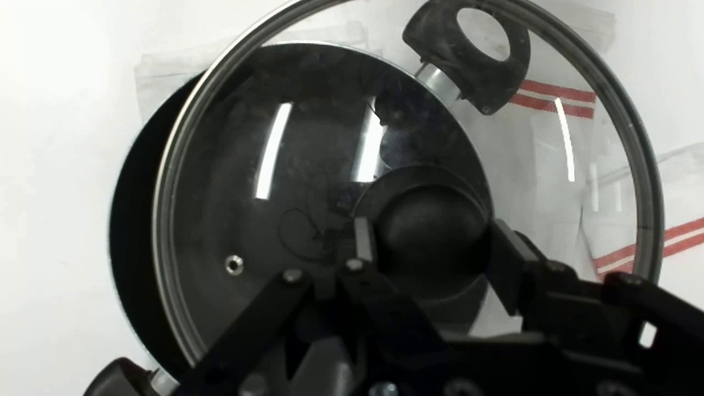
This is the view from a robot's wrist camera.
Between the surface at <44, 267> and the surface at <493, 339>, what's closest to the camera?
the surface at <493, 339>

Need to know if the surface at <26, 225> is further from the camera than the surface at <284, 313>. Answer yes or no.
yes

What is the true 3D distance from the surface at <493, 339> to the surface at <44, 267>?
38.8 centimeters

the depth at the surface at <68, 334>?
35.1 centimeters

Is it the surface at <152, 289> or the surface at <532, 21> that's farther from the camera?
the surface at <152, 289>

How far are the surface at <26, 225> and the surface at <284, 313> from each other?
35.4 centimeters

